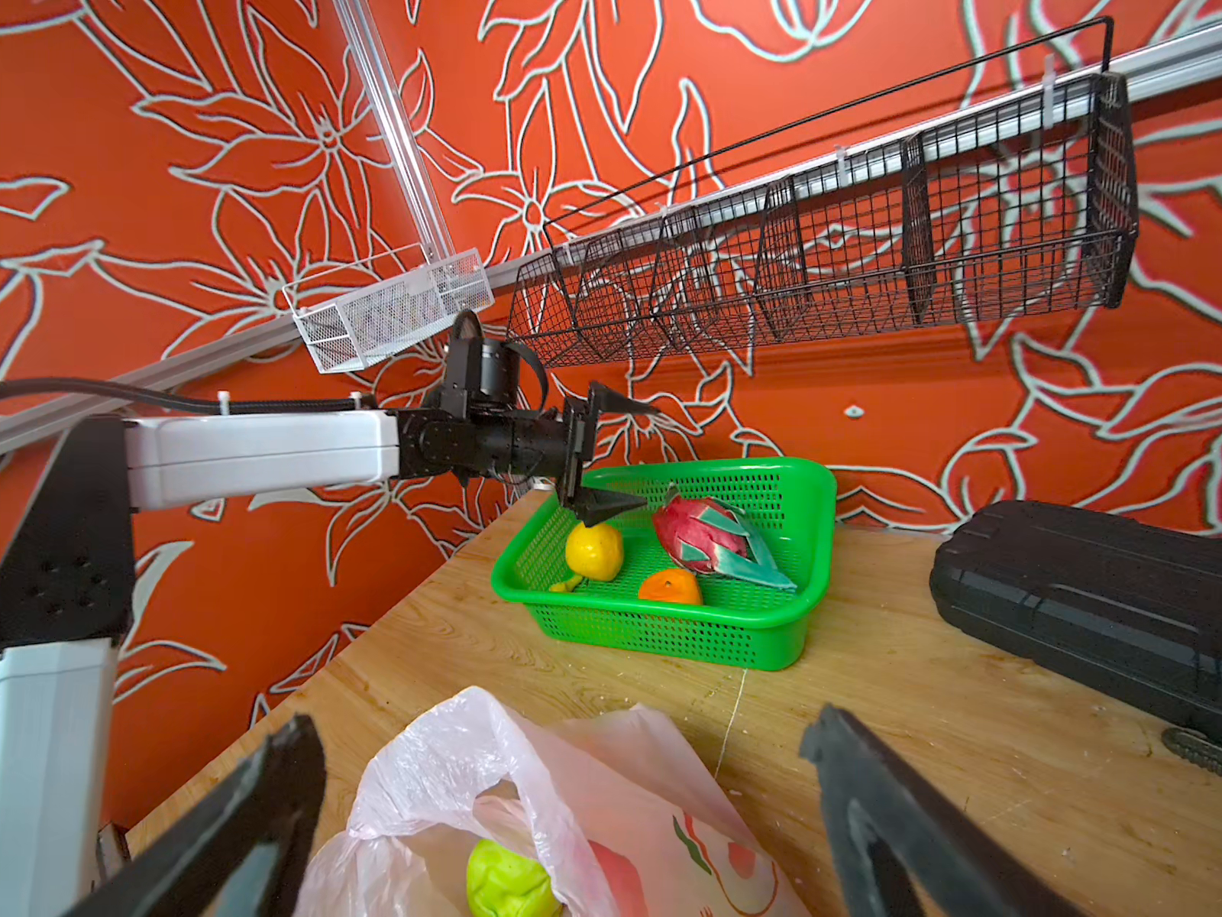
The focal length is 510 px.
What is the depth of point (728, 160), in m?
0.570
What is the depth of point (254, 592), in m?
0.716
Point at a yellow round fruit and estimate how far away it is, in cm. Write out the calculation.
Position in the image: (595, 545)
Edges: (565, 551), (623, 553)
Apparent size = sqrt((623 - 565)^2 + (553 - 551)^2) = 58 px
Physical size ≈ 7.4 cm
Depth = focal length * physical size / apparent size = 510 * 7.4 / 58 = 65.1 cm
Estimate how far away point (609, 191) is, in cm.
67.9
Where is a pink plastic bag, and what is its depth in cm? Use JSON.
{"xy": [599, 797], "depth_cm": 27.6}
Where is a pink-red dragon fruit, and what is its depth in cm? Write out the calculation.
Position in the image: (706, 533)
Edges: (653, 514), (776, 566)
Apparent size = sqrt((776 - 653)^2 + (566 - 514)^2) = 134 px
Physical size ≈ 15.2 cm
Depth = focal length * physical size / apparent size = 510 * 15.2 / 134 = 57.9 cm
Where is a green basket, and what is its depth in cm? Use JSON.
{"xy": [748, 625], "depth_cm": 43.6}
